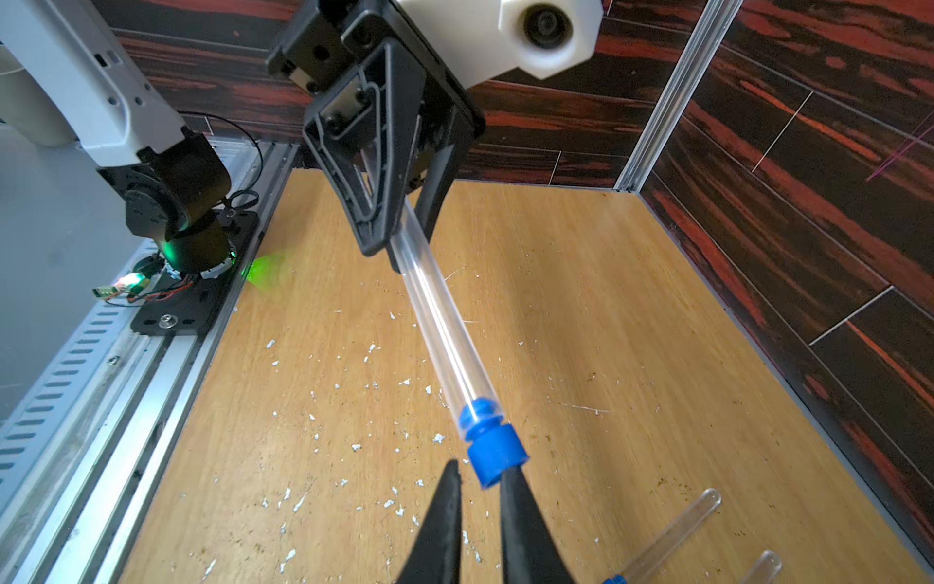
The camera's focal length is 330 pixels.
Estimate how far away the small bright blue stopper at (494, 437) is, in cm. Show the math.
Real size ≈ 1.7 cm
Opposite edges: (467, 451), (513, 428)
Size in the image = √((513 − 467)² + (451 − 428)²) = 51 px
Depth = focal length × real size / size in the image = 330 × 1.7 / 51 = 11.0 cm
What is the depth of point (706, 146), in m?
0.59
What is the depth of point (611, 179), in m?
0.78
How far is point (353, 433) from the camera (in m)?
0.33
